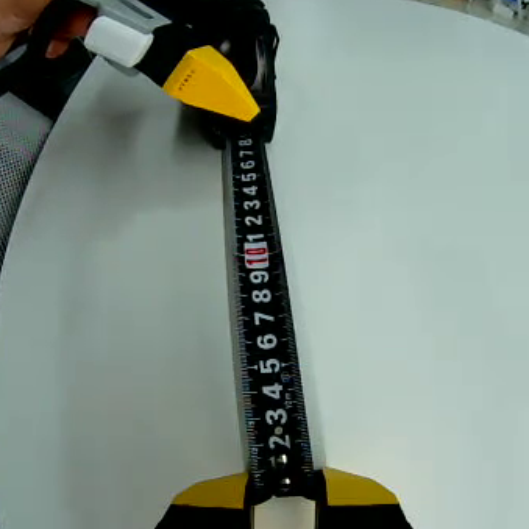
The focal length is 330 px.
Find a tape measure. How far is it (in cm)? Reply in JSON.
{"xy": [270, 387], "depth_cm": 11.8}
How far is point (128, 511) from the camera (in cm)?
11.7
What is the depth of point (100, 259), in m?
0.16
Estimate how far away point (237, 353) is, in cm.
14.0
